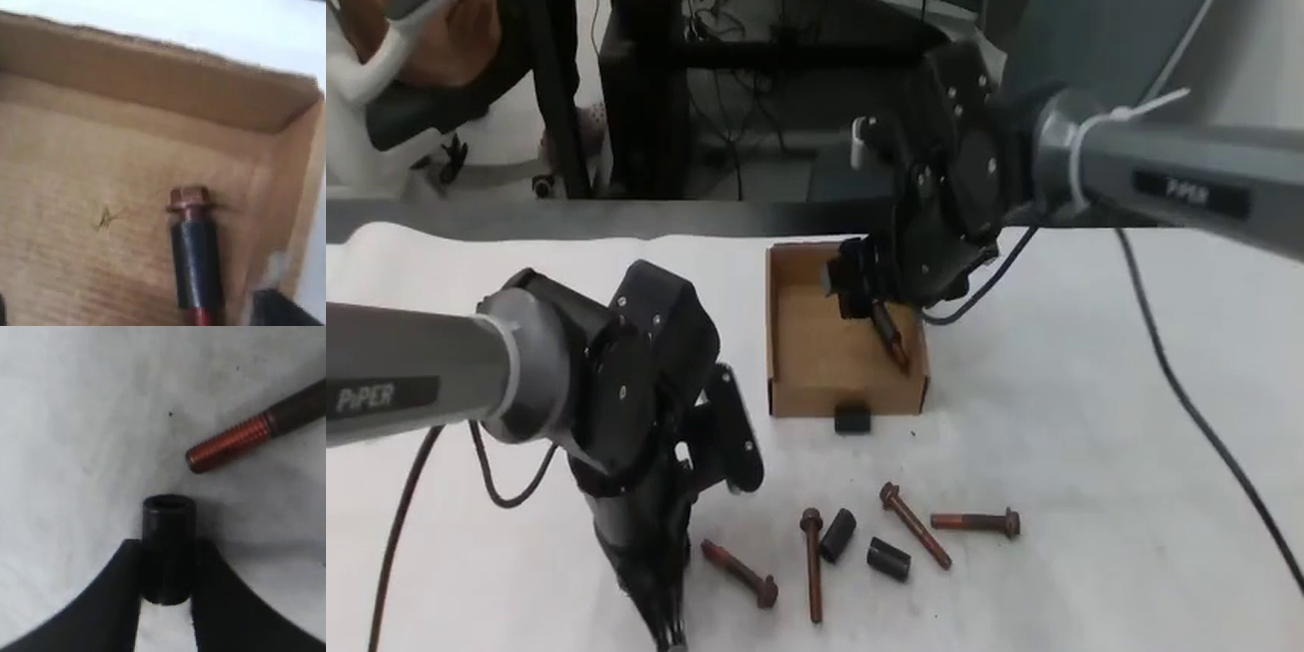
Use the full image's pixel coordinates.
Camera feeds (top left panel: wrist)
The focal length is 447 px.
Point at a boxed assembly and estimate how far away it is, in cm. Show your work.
Pixel: (194, 267)
Endpoints: (176, 284), (221, 280)
Apparent span = √((221 − 176)² + (284 − 280)²) = 45 px
Actual span ≈ 1.7 cm
Depth = focal length × actual span ÷ apparent span = 447 × 1.7 ÷ 45 = 16.9 cm
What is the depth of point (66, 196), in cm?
18.9
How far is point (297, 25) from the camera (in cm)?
20.4
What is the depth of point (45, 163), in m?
0.193
